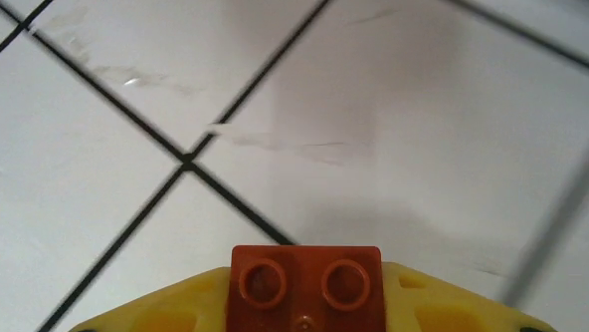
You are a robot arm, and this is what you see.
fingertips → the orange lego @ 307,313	0.015 m.
